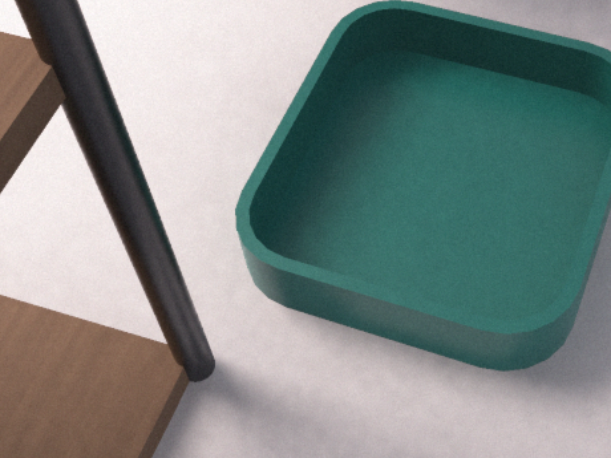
point (411, 185) distance from viewpoint (cm) = 60.7
the tray located at (442, 182) camera distance (cm) = 60.6
straight-line distance point (429, 155) to point (581, 199) (cm) = 9.0
